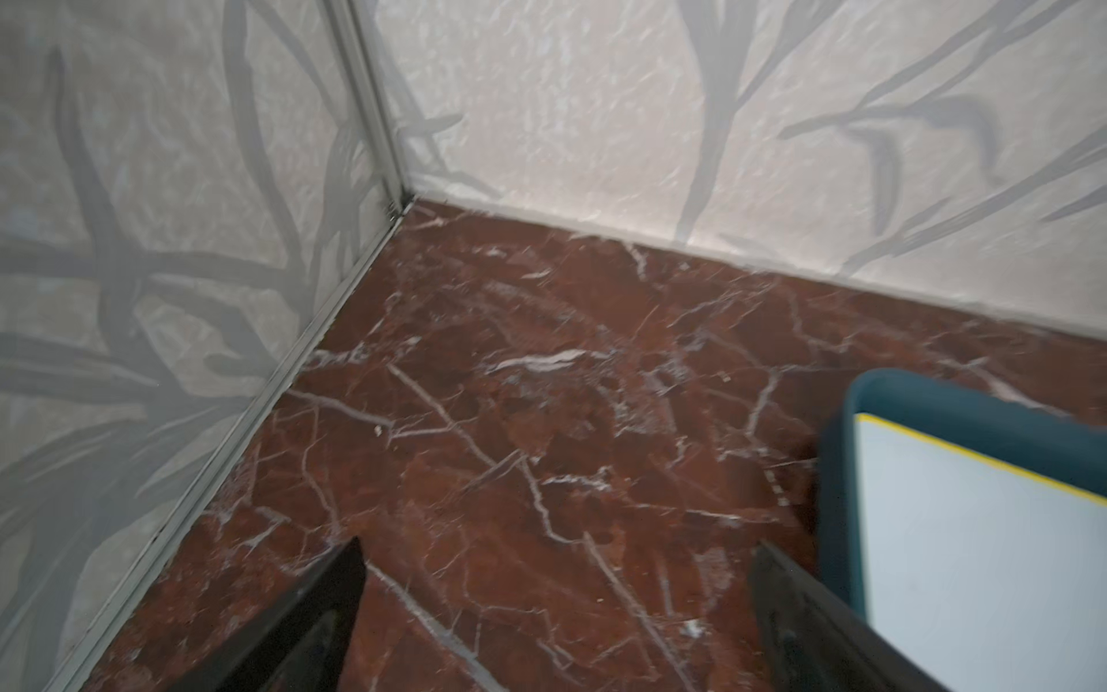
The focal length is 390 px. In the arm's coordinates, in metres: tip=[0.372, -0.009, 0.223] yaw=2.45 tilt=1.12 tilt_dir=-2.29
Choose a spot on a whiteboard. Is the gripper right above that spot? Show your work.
Whiteboard: pixel (982, 539)
Going straight down, the gripper lands at: (534, 625)
Offset right in the picture ≈ 0.352 m
Offset up in the picture ≈ 0.054 m
Picture right, in the arm's axes = (cos(yaw), sin(yaw)) = (cos(2.45), sin(2.45)) = (-0.770, 0.638)
Picture up, in the arm's axes = (-sin(yaw), cos(yaw)) = (-0.638, -0.770)
Move = offset right × picture right + offset up × picture up = 0.352 × (-0.770, 0.638) + 0.054 × (-0.638, -0.770) = (-0.305, 0.183) m
Goal = tip + move = (0.372, -0.009) + (-0.305, 0.183) = (0.067, 0.174) m
Distance to move = √((-0.305)² + 0.183²) = 0.356 m
Lined up (within 0.02 m)? 0.356 ≥ 0.02, so no
